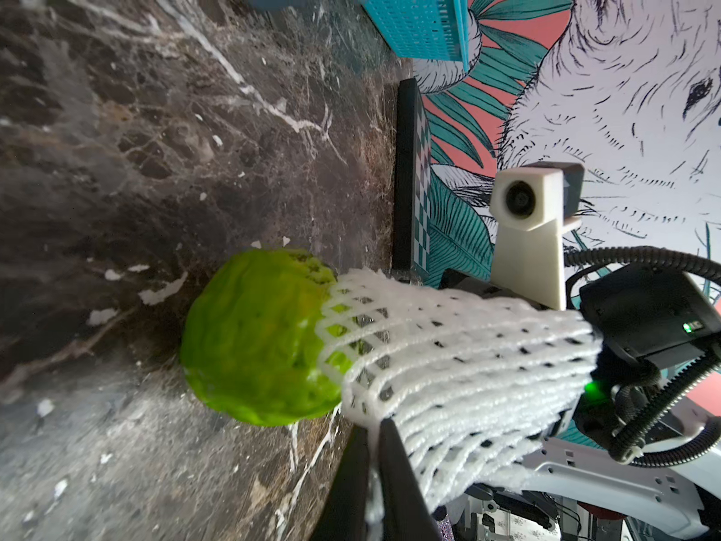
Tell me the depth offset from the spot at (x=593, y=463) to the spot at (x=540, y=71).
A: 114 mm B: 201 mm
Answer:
B: 201 mm
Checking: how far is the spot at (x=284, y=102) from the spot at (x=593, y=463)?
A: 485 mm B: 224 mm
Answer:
A: 485 mm
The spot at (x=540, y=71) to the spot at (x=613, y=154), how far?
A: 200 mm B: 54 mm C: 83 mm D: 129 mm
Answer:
A: 200 mm
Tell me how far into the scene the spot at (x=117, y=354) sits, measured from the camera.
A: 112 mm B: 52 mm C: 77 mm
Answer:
A: 112 mm
